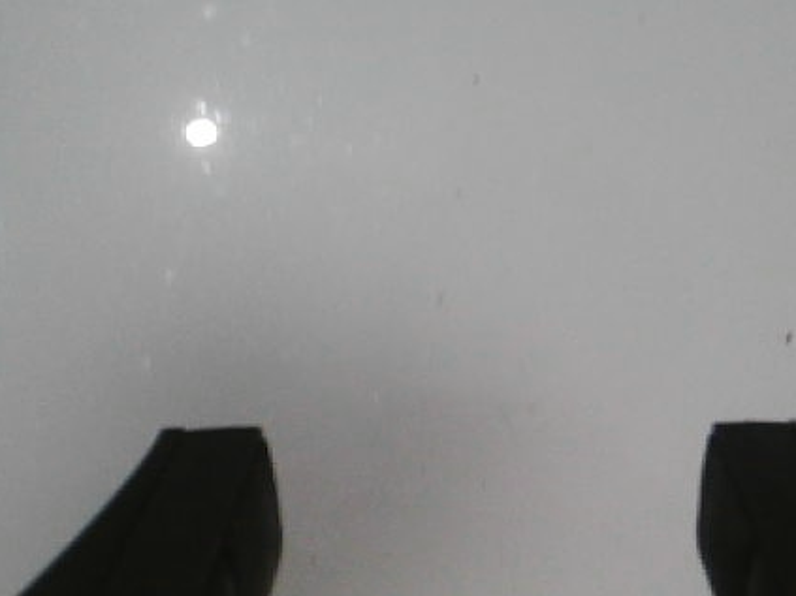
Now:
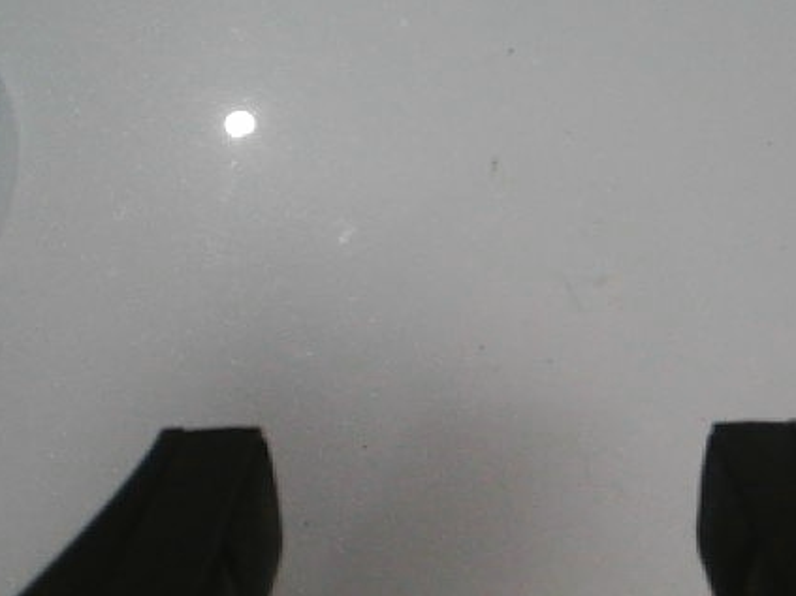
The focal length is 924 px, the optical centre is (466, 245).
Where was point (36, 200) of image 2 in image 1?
[15, 326]
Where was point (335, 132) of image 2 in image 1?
[294, 265]
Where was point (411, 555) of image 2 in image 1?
out of view
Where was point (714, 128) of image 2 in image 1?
[636, 269]
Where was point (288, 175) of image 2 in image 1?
[250, 306]
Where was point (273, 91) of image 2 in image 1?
[238, 223]
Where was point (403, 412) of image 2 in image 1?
[349, 535]
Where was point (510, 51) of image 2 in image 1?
[456, 190]
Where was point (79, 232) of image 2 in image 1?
[55, 358]
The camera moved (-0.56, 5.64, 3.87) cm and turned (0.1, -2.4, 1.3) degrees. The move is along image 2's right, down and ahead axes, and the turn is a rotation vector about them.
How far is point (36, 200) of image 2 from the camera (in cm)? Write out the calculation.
Match in image 1: (15, 326)
Lens distortion: small
With the camera's turn undone = (15, 326) rotated by (-0.1, 2.4, -1.3) degrees = (64, 336)
Parallax in y = 336 - 200 = 136 px
Pixels from centre = 336 - 245 = 91 px
Depth = (focal length * move down - pixels from centre * move ahead) / parallax = (924 * 5.64 - 91 * 3.87) / 136 = (5211.36 - 352.17) / 136 = 4859.19 / 136 = 35.7 cm
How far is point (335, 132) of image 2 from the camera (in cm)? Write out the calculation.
Match in image 1: (294, 265)
Lens distortion: small
With the camera's turn undone = (294, 265) rotated by (-0.1, 2.4, -1.3) degrees = (334, 270)
Parallax in y = 270 - 132 = 138 px
Pixels from centre = 270 - 245 = 25 px
Depth = (focal length * move down - pixels from centre * move ahead) / parallax = (924 * 5.64 - 25 * 3.87) / 138 = (5211.36 - 96.75) / 138 = 5114.61 / 138 = 37.1 cm
